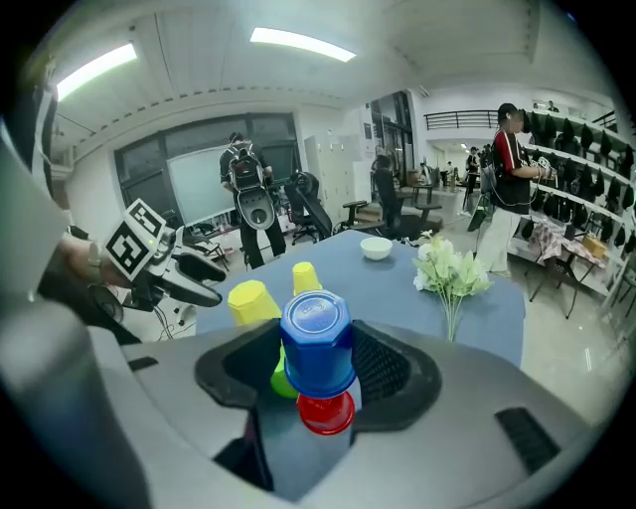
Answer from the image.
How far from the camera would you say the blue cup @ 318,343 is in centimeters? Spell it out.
eight centimetres

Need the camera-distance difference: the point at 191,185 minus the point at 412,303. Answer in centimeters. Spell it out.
one hundred eighty-seven centimetres

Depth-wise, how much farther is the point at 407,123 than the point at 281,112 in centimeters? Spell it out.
one hundred fifty-nine centimetres

